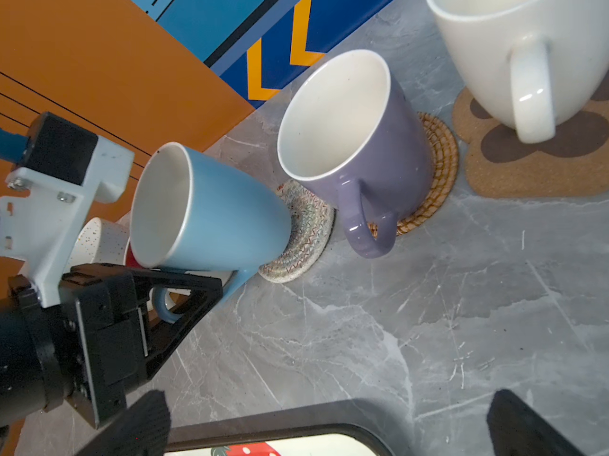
How long is the glossy light blue ceramic mug, as best you can tell? (in cm)
Answer:
12.0
Find a pale woven round coaster and give the pixel.
Answer:
(306, 244)
